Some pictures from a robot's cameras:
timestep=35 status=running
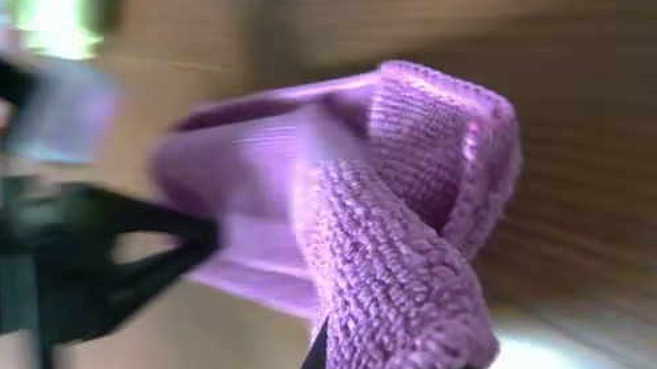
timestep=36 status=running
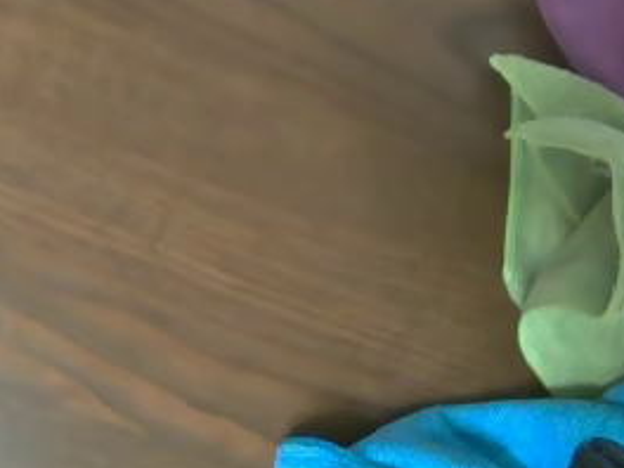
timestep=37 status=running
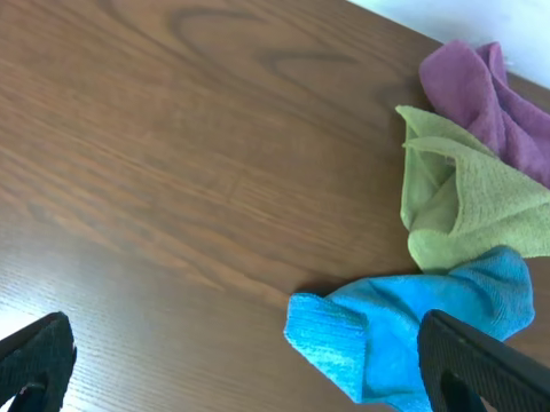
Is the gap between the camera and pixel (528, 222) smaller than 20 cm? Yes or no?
No
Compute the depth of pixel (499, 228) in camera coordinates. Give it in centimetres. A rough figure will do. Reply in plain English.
Pixel (499, 228) sits 37 cm from the camera.
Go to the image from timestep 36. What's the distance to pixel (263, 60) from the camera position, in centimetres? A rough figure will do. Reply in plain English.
The distance between the lens and pixel (263, 60) is 41 cm.
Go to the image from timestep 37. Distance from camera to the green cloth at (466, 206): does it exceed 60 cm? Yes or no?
No
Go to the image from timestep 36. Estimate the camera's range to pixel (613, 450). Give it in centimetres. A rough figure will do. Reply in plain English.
Relative to the camera, pixel (613, 450) sits at a depth of 10 cm.
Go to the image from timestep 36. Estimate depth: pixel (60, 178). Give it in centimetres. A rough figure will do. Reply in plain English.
Measured from the camera, pixel (60, 178) is 37 cm away.
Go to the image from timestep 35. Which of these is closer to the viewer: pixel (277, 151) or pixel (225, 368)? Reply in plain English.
Of pixel (225, 368) and pixel (277, 151), the one nearer the lens is pixel (277, 151).
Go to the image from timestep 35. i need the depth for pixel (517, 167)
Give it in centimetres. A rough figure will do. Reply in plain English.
Looking through the camera, pixel (517, 167) is about 14 cm away.
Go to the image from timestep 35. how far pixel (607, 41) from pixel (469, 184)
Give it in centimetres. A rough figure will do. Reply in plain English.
The 3D distance between pixel (607, 41) and pixel (469, 184) comes to 6 cm.
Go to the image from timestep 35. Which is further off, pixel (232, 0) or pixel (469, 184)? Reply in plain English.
Of pixel (232, 0) and pixel (469, 184), the more remote from the camera is pixel (232, 0).
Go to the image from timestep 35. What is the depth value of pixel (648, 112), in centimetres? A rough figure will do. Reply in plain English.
The distance from the camera to pixel (648, 112) is 12 cm.
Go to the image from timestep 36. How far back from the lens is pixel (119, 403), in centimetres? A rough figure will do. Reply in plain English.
The distance between the camera and pixel (119, 403) comes out to 36 cm.
